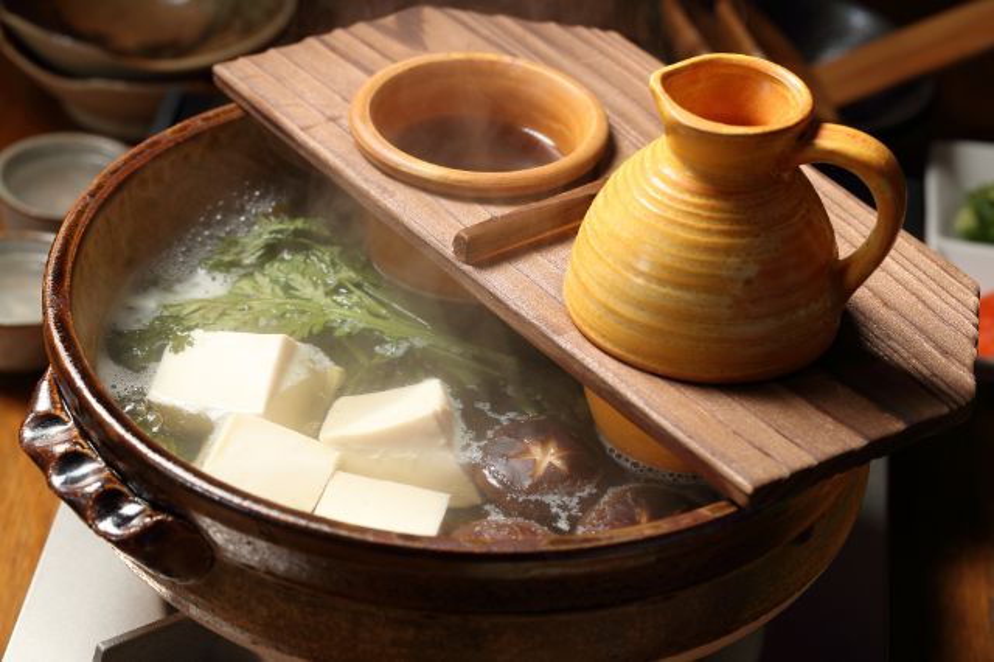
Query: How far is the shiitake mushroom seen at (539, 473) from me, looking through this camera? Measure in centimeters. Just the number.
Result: 63.2
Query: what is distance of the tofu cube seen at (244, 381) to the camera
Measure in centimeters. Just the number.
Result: 65.0
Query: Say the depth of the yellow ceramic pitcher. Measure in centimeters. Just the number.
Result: 56.7
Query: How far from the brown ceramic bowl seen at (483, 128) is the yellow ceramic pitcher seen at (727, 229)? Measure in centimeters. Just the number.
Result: 18.1
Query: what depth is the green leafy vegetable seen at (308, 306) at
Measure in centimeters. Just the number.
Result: 69.6
